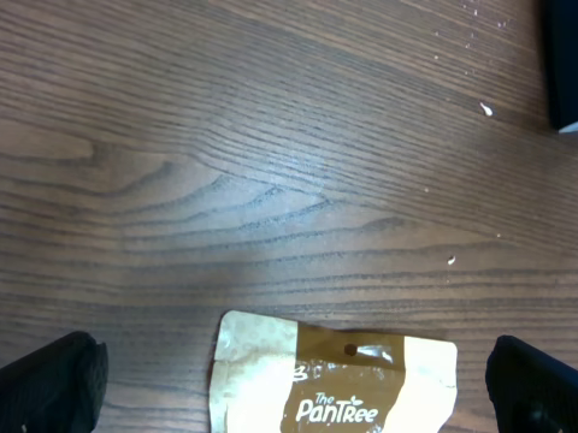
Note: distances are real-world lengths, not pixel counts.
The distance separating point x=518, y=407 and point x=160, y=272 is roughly 0.18 m.
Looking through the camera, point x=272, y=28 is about 0.23 m away.
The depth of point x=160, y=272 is 0.21 m.
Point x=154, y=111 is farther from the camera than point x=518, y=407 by 0.13 m.
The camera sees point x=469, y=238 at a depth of 0.27 m.
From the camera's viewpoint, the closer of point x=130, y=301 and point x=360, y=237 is point x=130, y=301.
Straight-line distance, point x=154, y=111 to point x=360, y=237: 0.14 m.
